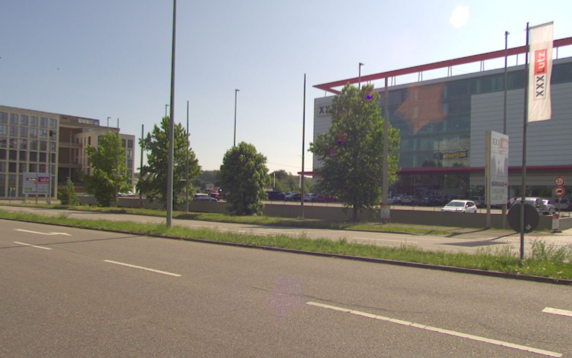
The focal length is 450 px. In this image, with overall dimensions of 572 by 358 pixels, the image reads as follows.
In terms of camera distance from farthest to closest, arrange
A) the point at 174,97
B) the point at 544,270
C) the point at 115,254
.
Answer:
the point at 174,97 > the point at 115,254 > the point at 544,270

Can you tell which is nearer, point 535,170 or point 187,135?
point 187,135

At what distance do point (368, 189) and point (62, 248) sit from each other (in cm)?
2255

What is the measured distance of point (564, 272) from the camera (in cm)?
744

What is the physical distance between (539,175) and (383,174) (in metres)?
60.0

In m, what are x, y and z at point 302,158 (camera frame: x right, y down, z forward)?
(1.35, -1.56, 35.55)

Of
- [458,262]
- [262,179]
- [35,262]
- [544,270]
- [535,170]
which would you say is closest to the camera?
[544,270]

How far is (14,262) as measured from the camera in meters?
9.86

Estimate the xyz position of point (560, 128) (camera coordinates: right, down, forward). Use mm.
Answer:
(46820, -8429, 74473)

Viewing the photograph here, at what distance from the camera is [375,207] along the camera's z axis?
33268mm

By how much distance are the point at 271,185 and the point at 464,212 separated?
1790cm

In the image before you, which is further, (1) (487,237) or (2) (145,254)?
(1) (487,237)

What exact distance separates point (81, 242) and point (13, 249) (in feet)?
6.48

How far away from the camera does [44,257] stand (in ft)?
35.4

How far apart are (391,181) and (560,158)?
58240 mm

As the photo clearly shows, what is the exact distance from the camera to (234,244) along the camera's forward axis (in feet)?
40.8

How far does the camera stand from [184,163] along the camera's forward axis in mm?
51331

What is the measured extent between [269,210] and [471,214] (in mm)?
20357

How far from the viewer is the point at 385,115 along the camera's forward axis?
29.8 m

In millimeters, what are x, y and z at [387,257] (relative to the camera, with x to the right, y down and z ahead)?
(2169, 1626, 9445)

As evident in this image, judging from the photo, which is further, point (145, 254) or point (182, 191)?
point (182, 191)

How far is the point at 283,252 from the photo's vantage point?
10965mm

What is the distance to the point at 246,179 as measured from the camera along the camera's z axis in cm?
4092
